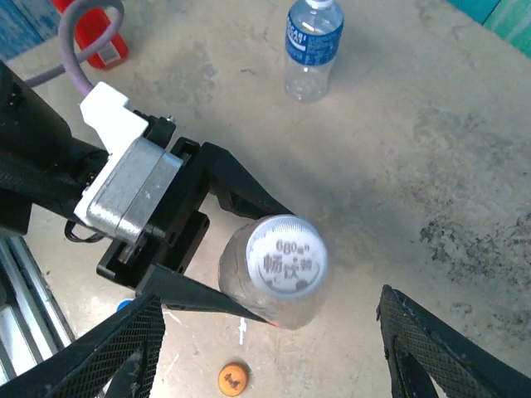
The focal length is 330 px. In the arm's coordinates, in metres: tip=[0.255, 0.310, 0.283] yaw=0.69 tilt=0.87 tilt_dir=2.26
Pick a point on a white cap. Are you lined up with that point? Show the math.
White cap: at (288, 258)
Where the gripper would land if lowered straight down: (271, 311)
Gap right in the image: about 0.007 m
Gap up in the image: about 0.018 m
Image right, in the arm's axes = (cos(yaw), sin(yaw)) = (cos(0.69), sin(0.69)) = (0.771, 0.637)
Image up, in the arm's axes = (-sin(yaw), cos(yaw)) = (-0.637, 0.771)
Move = gap right * image right + gap up * image up = 0.007 * (0.771, 0.637) + 0.018 * (-0.637, 0.771) = (-0.006, 0.018) m
Target = tip + move = (0.255, 0.310) + (-0.006, 0.018) = (0.249, 0.328) m
Distance to move = sqrt((-0.006)^2 + 0.018^2) = 0.019 m
Lined up (within 0.02 m)? 0.019 < 0.02, so yes
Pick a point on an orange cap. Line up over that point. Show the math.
Orange cap: at (233, 379)
Where the gripper would land if lowered straight down: (271, 311)
Gap right in the image: about -0.041 m
Gap up in the image: about -0.054 m
Image right, in the arm's axes = (cos(yaw), sin(yaw)) = (cos(0.69), sin(0.69)) = (0.771, 0.637)
Image up, in the arm's axes = (-sin(yaw), cos(yaw)) = (-0.637, 0.771)
Move = gap right * image right + gap up * image up = -0.041 * (0.771, 0.637) + (-0.054) * (-0.637, 0.771) = (0.003, -0.068) m
Target = tip + move = (0.255, 0.310) + (0.003, -0.068) = (0.258, 0.242) m
Distance to move = sqrt(0.003^2 + (-0.068)^2) = 0.068 m
Lined up already (within 0.02 m)? 0.068 >= 0.02, so no
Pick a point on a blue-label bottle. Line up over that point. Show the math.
Blue-label bottle: at (313, 46)
Where the gripper would land if lowered straight down: (271, 311)
Gap right in the image: about 0.049 m
Gap up in the image: about 0.285 m
Image right, in the arm's axes = (cos(yaw), sin(yaw)) = (cos(0.69), sin(0.69)) = (0.771, 0.637)
Image up, in the arm's axes = (-sin(yaw), cos(yaw)) = (-0.637, 0.771)
Move = gap right * image right + gap up * image up = 0.049 * (0.771, 0.637) + 0.285 * (-0.637, 0.771) = (-0.144, 0.251) m
Target = tip + move = (0.255, 0.310) + (-0.144, 0.251) = (0.111, 0.561) m
Distance to move = sqrt((-0.144)^2 + 0.251^2) = 0.289 m
Lined up already (within 0.02 m)? 0.289 >= 0.02, so no
